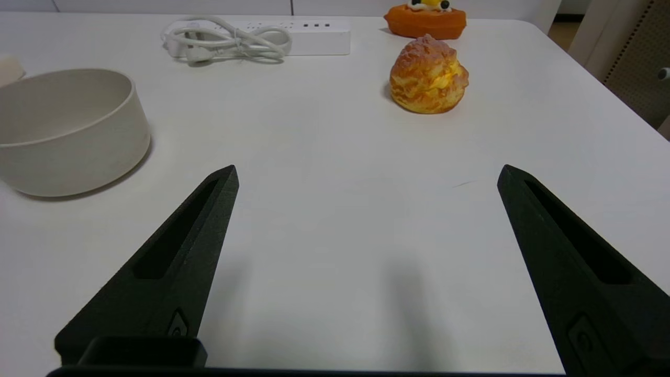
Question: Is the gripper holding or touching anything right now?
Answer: No, its jaws are open with nothing between them.

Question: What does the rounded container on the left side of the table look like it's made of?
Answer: Probably plastic or ceramic

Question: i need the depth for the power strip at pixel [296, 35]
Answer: Approximately 438 mm

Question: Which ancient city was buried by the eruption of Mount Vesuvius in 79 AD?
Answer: Pompeii was buried by the eruption, along with nearby towns such as Herculaneum.

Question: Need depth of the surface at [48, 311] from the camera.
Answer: Approximately 183 mm

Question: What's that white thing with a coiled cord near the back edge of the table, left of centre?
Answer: A power strip

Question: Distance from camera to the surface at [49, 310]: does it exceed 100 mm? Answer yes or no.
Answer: Yes

